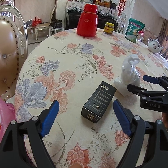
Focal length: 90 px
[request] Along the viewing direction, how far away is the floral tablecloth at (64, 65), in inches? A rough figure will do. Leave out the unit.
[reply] 11
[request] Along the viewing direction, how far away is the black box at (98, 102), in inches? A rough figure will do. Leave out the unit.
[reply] 6
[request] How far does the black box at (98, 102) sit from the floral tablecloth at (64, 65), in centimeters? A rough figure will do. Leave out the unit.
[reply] 17
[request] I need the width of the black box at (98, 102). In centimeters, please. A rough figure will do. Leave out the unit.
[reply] 4
